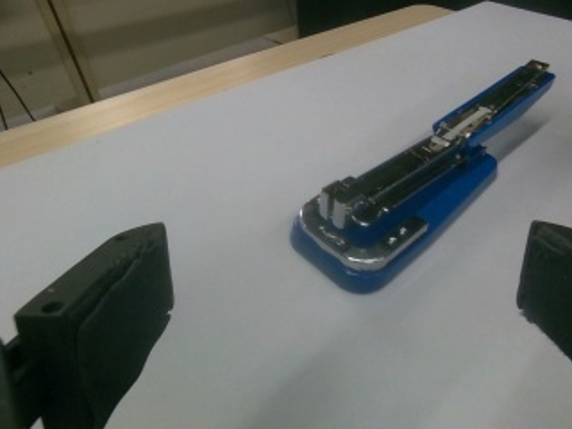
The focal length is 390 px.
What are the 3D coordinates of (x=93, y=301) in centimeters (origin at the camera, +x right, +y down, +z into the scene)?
(-3.2, 1.4, 6.5)

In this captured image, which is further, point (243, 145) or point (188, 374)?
point (243, 145)

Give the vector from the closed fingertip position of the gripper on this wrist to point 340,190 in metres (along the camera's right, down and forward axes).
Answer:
(0.009, -0.018, 0.059)

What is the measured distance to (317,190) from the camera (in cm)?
23.4

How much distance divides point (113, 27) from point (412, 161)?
4.472 ft

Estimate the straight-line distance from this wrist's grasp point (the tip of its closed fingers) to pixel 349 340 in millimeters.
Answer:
69

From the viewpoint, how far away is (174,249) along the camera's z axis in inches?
8.09

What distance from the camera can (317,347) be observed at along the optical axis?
0.161 meters

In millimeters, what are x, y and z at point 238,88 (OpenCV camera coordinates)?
(-40, -109, 337)

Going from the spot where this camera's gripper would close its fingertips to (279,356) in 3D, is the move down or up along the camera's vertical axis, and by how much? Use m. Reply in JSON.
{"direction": "down", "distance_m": 0.051}

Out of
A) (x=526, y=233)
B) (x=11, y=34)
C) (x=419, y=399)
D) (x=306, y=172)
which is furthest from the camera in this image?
(x=11, y=34)

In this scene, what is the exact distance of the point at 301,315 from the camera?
173mm

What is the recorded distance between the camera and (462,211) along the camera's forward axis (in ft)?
0.703

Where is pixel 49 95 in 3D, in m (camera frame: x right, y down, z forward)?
(-0.736, -0.371, 1.238)

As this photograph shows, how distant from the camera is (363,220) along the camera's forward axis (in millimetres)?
177

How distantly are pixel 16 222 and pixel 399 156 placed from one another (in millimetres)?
216

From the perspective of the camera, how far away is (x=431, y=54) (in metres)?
0.375

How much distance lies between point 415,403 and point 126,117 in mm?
326

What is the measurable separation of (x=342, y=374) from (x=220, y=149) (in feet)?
0.570

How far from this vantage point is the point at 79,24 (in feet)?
3.947

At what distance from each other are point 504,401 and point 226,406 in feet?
0.344

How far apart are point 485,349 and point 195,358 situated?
12.0 centimetres

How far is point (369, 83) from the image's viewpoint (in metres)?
0.336

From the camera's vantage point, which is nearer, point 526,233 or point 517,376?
point 517,376

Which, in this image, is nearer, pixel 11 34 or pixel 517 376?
pixel 517 376

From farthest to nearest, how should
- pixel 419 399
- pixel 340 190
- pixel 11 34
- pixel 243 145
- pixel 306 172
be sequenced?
pixel 11 34
pixel 243 145
pixel 306 172
pixel 340 190
pixel 419 399

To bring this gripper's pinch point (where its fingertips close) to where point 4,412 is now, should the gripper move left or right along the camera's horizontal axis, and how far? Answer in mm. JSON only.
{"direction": "left", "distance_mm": 49}
